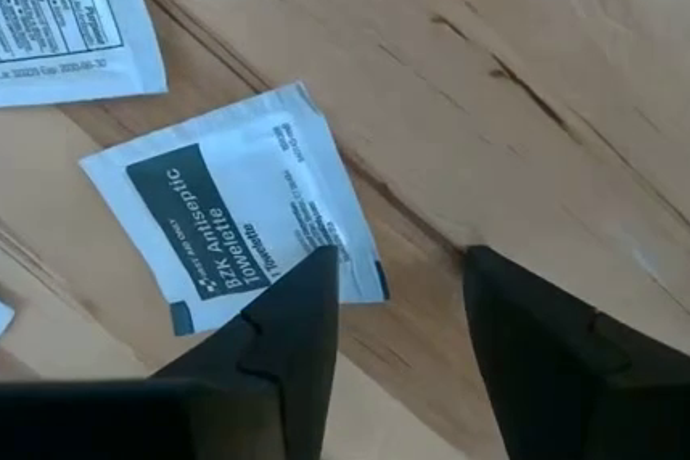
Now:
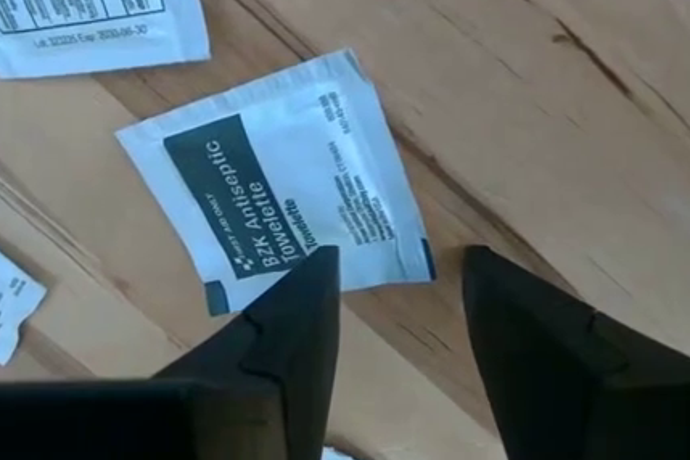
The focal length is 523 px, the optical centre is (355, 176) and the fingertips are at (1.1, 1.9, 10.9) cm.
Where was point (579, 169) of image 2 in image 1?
[520, 194]
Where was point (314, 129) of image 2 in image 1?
[269, 157]
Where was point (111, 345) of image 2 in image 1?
[81, 365]
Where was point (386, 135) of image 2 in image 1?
[338, 164]
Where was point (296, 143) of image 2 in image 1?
[253, 171]
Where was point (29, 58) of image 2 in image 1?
out of view
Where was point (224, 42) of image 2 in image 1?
[180, 75]
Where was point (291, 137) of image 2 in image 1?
[248, 165]
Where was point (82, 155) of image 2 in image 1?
[48, 182]
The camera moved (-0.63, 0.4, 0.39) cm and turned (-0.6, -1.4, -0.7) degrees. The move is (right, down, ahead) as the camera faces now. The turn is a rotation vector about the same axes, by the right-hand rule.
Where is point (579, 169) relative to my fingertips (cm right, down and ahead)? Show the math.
Same point in image 1: (520, 194)
Lens distortion: small
With the camera's turn undone = (520, 194) rotated by (0.6, 1.4, 0.7) degrees = (534, 191)
Parallax in x = 534 − 579 = -45 px
Pixels from centre = 534 − 355 = 179 px
Depth = (focal length × move right − pixels from centre × move ahead) ÷ parallax = (523 × (-0.63) − 179 × 0.39) ÷ (-45) = (-329.49 − 69.81) ÷ (-45) = -399.3 ÷ (-45) = 8.9 cm
Right of the camera = (x − centre x) × depth ÷ focal length = (579 − 355) × 8.9 ÷ 523 = 3.8 cm
Down from the camera = (y − centre y) × depth ÷ focal length = (169 − 176) × 8.9 ÷ 523 = -0.1 cm
From the fingertips = (right, down, depth) − fingertips = (3.8, -0.1, 8.9) − (1.1, 1.9, 10.9) = (2.7, -2.0, -2.0) cm
Would closing now pinch that exact spot? no
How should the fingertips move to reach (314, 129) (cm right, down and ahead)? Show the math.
Same point in image 1: (269, 157)
Lens distortion: small
With the camera's turn undone = (269, 157) rotated by (0.6, 1.4, 0.7) degrees = (282, 151)
Parallax in x = 282 − 314 = -32 px
Pixels from centre = 282 − 355 = -73 px
Depth = (focal length × move right − pixels from centre × move ahead) ÷ parallax = (523 × (-0.63) − (-73) × 0.39) ÷ (-32) = (-329.49 − (-28.47)) ÷ (-32) = -301.02 ÷ (-32) = 9.4 cm
Right of the camera = (x − centre x) × depth ÷ focal length = (314 − 355) × 9.4 ÷ 523 = -0.7 cm
Down from the camera = (y − centre y) × depth ÷ focal length = (129 − 176) × 9.4 ÷ 523 = -0.8 cm
From the fingertips = (right, down, depth) − fingertips = (-0.7, -0.8, 9.4) − (1.1, 1.9, 10.9) = (-1.8, -2.7, -1.5) cm
Would closing now pinch that exact spot? no
